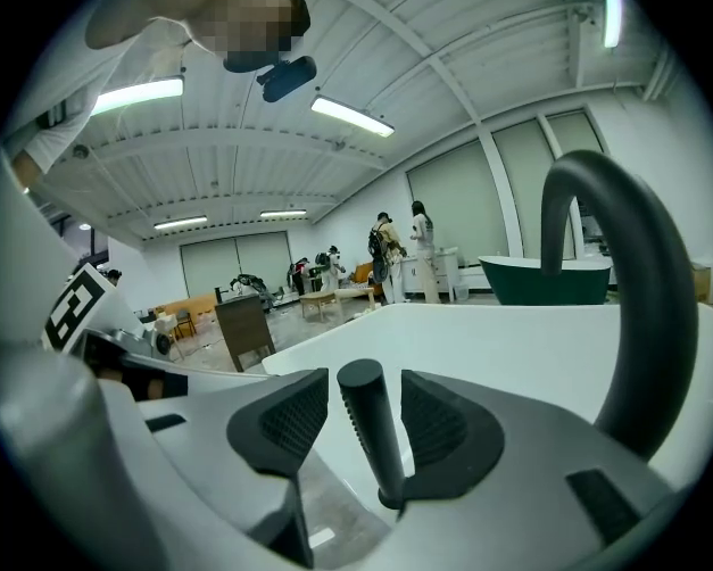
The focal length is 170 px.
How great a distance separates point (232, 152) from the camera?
1.87 m

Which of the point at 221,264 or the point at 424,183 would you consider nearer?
the point at 424,183

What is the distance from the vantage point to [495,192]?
80.25 inches

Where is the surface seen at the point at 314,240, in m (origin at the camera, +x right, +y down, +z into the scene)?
(-1.310, -1.394, 5.173)

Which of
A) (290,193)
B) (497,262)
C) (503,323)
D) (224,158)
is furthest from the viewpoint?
(290,193)

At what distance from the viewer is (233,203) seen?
121.17 inches

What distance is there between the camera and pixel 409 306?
0.87 m

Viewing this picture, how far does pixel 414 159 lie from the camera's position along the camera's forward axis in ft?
9.43

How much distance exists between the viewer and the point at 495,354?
53.5cm

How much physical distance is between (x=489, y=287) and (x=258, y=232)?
5826 millimetres

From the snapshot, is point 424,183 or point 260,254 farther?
point 260,254

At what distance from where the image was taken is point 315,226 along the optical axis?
5222 millimetres

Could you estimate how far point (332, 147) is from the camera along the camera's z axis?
91.13 inches

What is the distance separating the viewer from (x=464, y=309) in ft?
2.14

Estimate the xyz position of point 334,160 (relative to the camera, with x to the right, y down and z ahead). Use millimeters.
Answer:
(-427, -2400, 2876)

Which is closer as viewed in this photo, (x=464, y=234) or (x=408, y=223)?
(x=464, y=234)

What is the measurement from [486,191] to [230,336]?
12.934 ft

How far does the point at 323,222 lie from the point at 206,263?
382.8 cm

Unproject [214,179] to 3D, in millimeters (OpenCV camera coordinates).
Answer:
(-2552, -1889, 2271)

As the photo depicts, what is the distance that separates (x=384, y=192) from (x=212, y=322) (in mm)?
5625

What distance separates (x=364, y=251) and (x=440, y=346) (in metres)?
4.04

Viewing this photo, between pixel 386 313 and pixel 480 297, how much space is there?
2.31 meters

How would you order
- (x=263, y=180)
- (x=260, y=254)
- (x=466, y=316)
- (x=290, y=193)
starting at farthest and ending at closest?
(x=260, y=254) → (x=290, y=193) → (x=263, y=180) → (x=466, y=316)
